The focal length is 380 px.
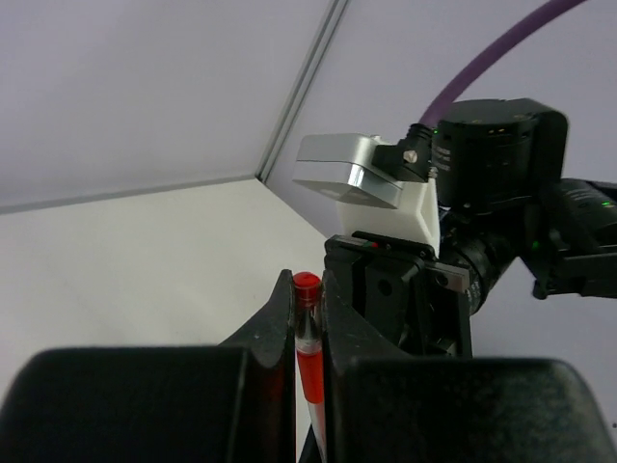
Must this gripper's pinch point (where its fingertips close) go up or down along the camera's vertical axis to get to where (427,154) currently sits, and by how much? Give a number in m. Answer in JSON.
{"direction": "up", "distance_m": 0.052}

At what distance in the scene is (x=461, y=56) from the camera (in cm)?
68.3

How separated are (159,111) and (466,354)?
600mm

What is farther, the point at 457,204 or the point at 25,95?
the point at 25,95

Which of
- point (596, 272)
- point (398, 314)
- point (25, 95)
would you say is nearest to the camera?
point (398, 314)

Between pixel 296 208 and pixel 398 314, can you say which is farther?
pixel 296 208

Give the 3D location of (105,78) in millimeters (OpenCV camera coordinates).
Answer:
(-288, -214, 516)

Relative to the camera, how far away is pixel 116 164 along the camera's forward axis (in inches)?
24.26

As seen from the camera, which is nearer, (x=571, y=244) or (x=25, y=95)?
(x=571, y=244)

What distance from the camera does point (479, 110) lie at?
8.40 inches

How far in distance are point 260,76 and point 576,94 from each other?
1.823 feet

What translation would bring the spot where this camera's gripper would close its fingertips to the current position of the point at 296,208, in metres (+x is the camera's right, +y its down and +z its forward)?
(-0.042, -0.080, 0.797)

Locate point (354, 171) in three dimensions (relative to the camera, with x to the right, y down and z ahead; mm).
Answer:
(17, -26, 157)

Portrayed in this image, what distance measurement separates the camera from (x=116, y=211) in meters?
0.597

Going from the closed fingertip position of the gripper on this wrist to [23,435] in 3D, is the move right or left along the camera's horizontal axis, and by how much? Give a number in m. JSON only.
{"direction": "left", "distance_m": 0.022}

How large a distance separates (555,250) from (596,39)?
54.6 cm

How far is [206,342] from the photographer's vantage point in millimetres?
481

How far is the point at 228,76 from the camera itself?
0.682m

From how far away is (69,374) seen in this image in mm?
34

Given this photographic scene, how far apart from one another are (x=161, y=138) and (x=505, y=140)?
1.958 feet

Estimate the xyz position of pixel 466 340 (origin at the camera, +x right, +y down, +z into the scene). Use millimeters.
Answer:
(76, 53, 188)

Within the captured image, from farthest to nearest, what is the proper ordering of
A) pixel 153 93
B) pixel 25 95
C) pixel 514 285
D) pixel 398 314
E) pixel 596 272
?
pixel 514 285
pixel 153 93
pixel 25 95
pixel 596 272
pixel 398 314

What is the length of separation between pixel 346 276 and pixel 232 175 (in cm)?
73.6

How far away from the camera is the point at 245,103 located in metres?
0.764

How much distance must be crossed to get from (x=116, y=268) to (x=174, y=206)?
19.3 cm

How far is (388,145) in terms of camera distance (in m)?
0.157

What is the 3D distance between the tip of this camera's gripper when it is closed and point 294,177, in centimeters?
5.5
